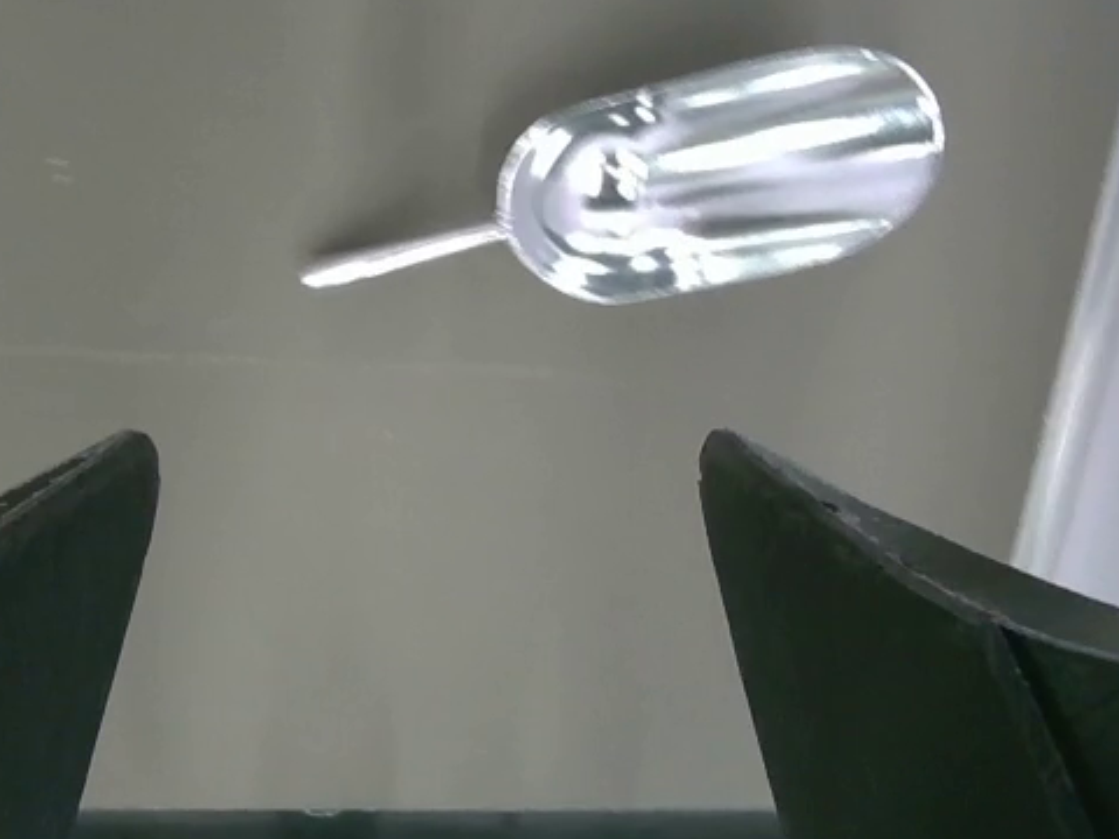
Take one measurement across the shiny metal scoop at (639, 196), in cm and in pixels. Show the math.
True span ≈ 20.5 cm
Opposite edges: (303, 274), (943, 126)
Span in the image = √((943 - 303)² + (274 - 126)²) = 657 px
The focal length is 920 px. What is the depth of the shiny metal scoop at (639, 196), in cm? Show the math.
Distance = focal length · true span / span in the image = 920 · 20.5 / 657 = 28.7 cm
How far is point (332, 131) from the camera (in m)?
0.282
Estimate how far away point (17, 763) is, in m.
0.100
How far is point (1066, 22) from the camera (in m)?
0.293
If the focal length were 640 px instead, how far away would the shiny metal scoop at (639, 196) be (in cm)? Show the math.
Distance = focal length · true span / span in the image = 640 · 20.5 / 657 = 20.0 cm
